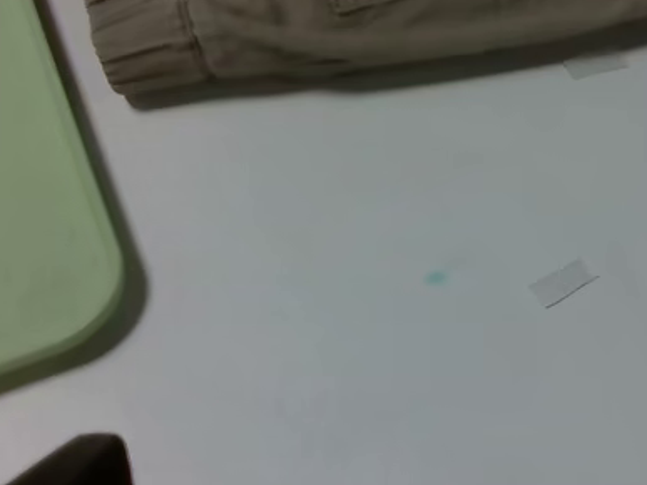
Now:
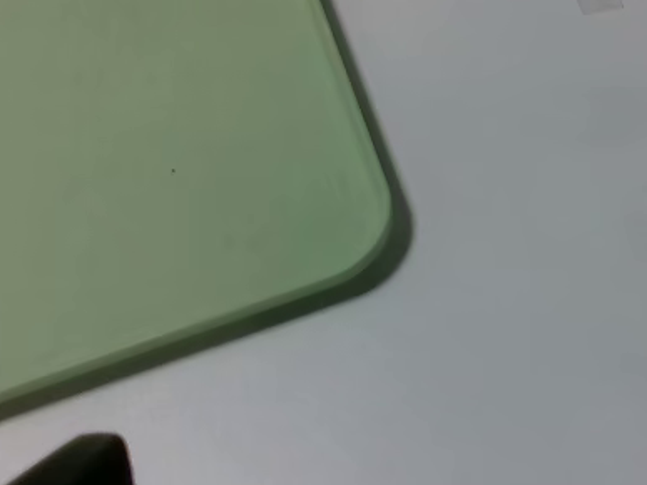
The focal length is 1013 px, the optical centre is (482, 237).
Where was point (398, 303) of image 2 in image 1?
[129, 370]
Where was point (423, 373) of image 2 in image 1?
[154, 444]
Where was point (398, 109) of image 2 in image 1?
[137, 166]
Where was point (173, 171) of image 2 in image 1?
out of view
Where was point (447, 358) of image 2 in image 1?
[180, 427]
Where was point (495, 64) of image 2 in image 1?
[242, 122]
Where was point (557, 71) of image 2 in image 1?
[306, 131]
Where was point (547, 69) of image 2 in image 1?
[296, 129]
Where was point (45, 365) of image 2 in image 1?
out of view
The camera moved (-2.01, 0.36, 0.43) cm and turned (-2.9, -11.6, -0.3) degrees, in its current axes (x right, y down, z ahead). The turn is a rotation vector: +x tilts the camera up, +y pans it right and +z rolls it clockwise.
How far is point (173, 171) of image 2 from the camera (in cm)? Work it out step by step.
Match in image 1: out of view, so can't triangulate
Depth ≈ 44.8 cm
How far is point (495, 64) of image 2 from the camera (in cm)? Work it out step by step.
Match in image 1: (242, 122)
Lens distortion: small
With the camera's turn undone = (242, 122) rotated by (2.9, 11.6, 0.3) degrees = (451, 73)
Parallax in x = 451 - 495 = -44 px
Pixels from centre = 451 - 482 = -31 px
Depth = (focal length · move right - pixels from centre · move ahead) / parallax = (1013 · (-2.01) - (-31) · 0.43) / (-44) = (-2036.13 - (-13.33)) / (-44) = -2022.8 / (-44) = 46.0 cm
